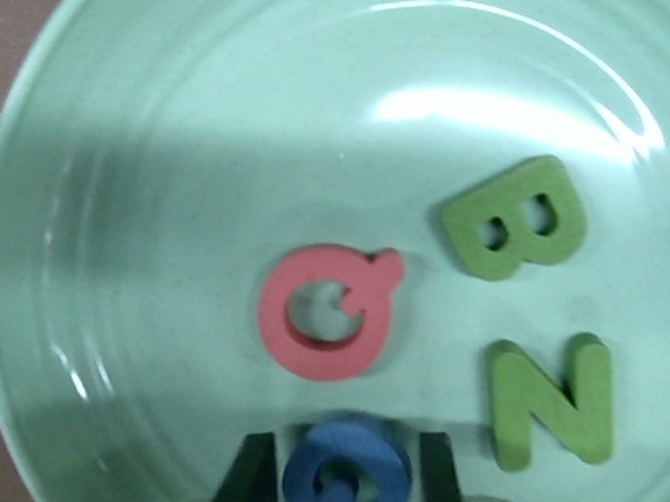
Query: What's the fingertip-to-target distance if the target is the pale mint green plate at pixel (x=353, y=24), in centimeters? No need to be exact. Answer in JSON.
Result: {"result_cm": 11}
